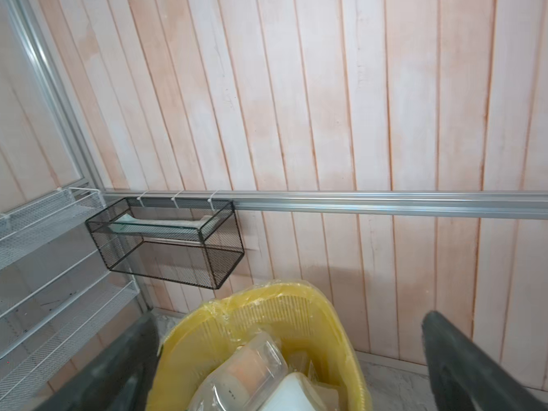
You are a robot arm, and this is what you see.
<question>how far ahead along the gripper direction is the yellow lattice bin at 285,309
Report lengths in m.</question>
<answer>0.249 metres.</answer>
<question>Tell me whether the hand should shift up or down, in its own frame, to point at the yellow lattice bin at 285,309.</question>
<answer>Down.</answer>
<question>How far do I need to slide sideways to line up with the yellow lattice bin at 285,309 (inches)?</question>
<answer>0.6 inches left.</answer>
